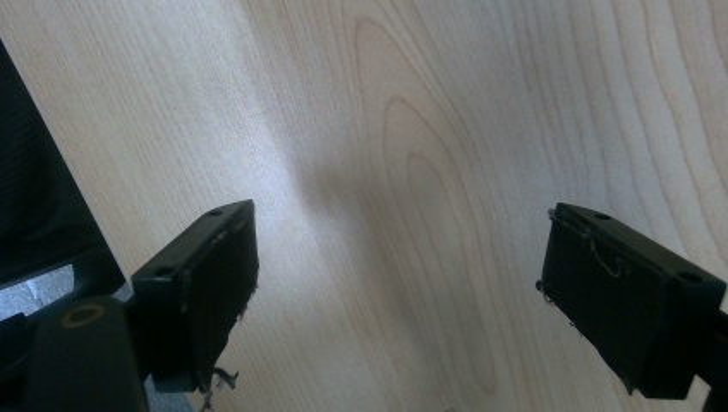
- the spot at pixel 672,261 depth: 66 mm
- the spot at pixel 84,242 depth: 310 mm
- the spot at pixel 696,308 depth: 61 mm
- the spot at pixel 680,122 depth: 136 mm
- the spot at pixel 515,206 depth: 142 mm
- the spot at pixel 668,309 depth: 62 mm
